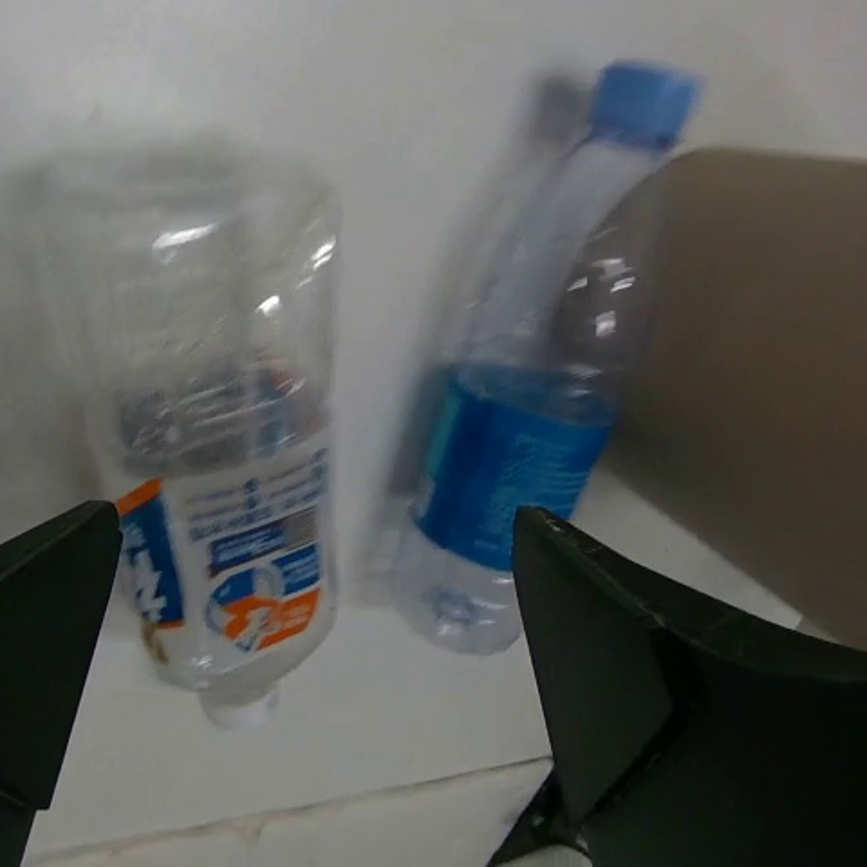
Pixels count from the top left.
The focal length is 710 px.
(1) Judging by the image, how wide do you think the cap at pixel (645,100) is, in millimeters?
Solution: 31 mm
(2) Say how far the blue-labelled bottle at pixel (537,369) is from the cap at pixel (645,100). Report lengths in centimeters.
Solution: 9.5 cm
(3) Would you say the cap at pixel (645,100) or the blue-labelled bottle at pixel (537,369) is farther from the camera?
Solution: The blue-labelled bottle
